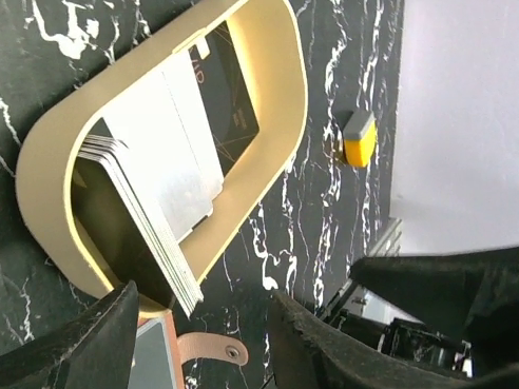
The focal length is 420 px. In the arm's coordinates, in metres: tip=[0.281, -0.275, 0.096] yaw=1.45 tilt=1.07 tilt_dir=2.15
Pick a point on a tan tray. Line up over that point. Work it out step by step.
Tan tray: at (258, 14)
Spot straight below the gripper: (121, 272)
Offset right in the picture ≈ 0.119 m
Offset up in the picture ≈ 0.122 m
Picture right, in the arm's axes = (cos(yaw), sin(yaw)) = (cos(1.45), sin(1.45)) = (0.121, 0.993)
Picture up, in the arm's axes = (-sin(yaw), cos(yaw)) = (-0.993, 0.121)
Move = offset right × picture right + offset up × picture up = 0.119 × (0.121, 0.993) + 0.122 × (-0.993, 0.121) = (-0.107, 0.133) m
Goal = tip + move = (0.281, -0.275) + (-0.107, 0.133) = (0.174, -0.142) m
Length of the move = √((-0.107)² + 0.133²) = 0.171 m
Lined up to begin with (within 0.02 m)? 0.171 ≥ 0.02, so no
